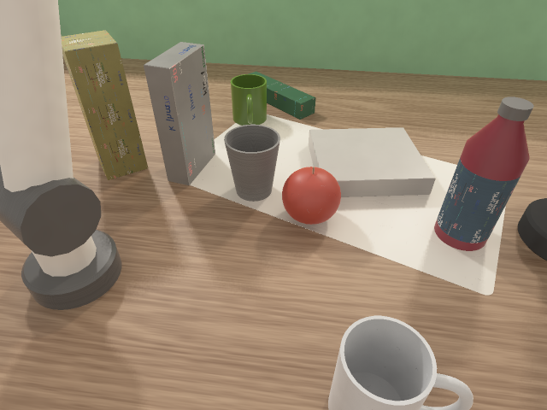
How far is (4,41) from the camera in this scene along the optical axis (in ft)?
0.960

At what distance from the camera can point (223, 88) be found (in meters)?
0.882

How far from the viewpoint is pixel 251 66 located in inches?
38.84

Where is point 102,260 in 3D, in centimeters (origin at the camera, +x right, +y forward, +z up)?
(-19.5, 43.9, -6.4)

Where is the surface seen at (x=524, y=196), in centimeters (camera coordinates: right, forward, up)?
(38.1, 58.8, 1.2)

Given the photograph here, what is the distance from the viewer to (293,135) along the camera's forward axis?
2.372 ft

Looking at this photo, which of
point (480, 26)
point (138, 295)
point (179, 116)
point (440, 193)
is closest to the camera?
point (138, 295)

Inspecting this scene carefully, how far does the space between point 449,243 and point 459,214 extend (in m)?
0.050

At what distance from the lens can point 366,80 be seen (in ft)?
3.021

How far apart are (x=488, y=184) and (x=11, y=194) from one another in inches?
19.21

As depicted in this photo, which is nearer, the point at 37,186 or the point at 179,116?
the point at 37,186

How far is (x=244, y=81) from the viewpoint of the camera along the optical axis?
756 millimetres

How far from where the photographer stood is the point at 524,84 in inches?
35.87

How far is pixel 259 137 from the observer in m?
0.573

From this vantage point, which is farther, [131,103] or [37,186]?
[131,103]

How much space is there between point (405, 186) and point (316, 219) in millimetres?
165

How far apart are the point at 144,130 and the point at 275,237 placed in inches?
14.87

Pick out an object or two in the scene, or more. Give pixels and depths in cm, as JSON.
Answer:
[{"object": "box", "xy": [105, 101], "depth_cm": 54.3}, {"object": "cup", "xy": [252, 165], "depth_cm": 52.3}, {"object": "mug", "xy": [249, 99], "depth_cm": 68.9}]
